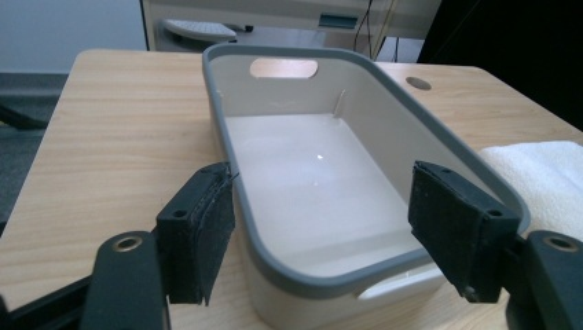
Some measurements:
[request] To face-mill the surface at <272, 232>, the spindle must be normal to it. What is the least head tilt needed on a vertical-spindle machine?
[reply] roughly 1°
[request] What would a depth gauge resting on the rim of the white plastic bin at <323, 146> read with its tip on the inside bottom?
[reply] roughly 88 mm
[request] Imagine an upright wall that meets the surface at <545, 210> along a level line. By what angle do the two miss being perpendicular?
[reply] roughly 38°
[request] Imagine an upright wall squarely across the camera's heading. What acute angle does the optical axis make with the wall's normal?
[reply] roughly 41°
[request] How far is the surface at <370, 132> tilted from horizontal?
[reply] roughly 86°
